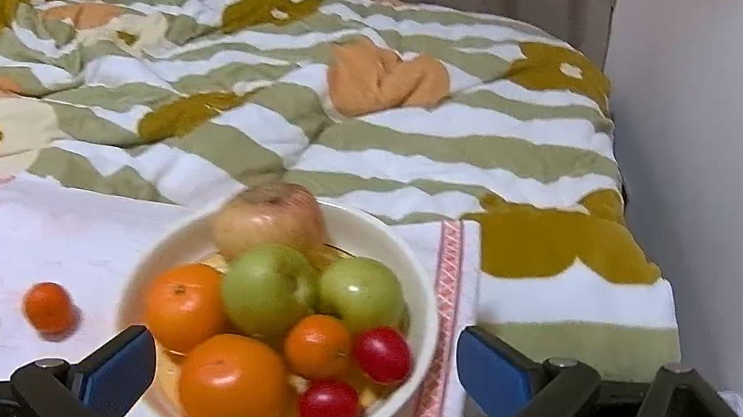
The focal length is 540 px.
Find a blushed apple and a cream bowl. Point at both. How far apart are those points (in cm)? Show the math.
Blushed apple: at (269, 221), depth ≈ 33.0 cm
Cream bowl: at (427, 296), depth ≈ 31.9 cm
Difference across the image ≈ 10.8 cm
Depth difference = 33.0 − 31.9 = 1.1 cm
Distance = √(difference across the image² + depth difference²) = √(10.8² + 1.1²) = 10.9 cm
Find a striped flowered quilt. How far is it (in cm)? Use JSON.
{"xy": [223, 110], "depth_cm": 86.1}
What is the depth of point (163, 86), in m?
0.95
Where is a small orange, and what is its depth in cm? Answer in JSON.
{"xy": [49, 307], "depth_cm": 33.5}
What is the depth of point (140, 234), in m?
0.42
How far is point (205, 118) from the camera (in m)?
0.83
